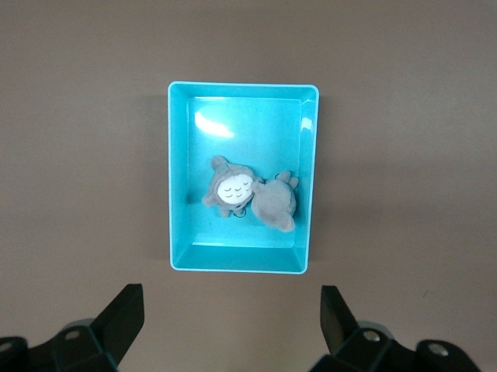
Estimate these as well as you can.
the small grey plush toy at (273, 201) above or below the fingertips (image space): Above
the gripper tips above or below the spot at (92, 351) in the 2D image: Above
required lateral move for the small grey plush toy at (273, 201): Right
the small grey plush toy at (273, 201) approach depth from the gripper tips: 0.376 m
